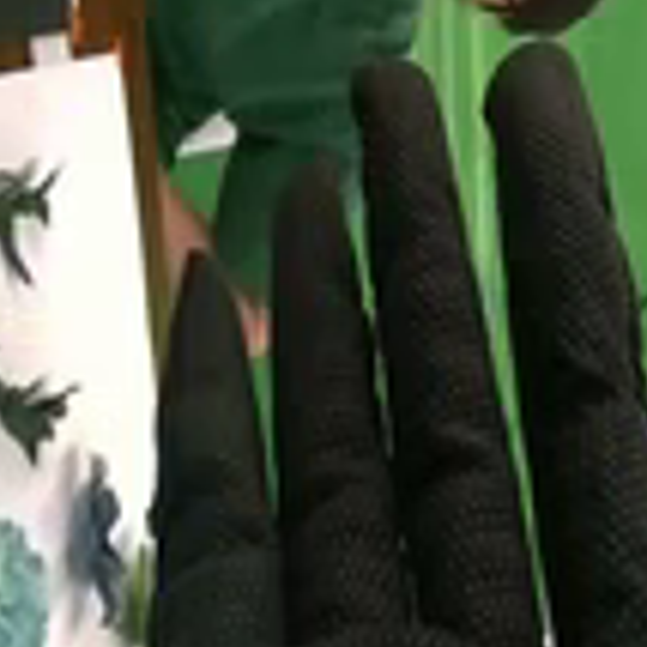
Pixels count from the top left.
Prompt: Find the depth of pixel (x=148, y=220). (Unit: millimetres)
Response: approximately 490 millimetres

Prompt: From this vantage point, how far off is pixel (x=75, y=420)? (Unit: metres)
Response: approximately 0.355 metres

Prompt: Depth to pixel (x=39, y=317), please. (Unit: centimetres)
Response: approximately 32.6 centimetres

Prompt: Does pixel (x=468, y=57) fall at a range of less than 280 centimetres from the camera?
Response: yes

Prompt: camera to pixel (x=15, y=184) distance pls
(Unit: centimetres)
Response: approximately 31.3 centimetres

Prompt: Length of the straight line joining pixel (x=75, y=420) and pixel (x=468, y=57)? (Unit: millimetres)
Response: approximately 1121 millimetres

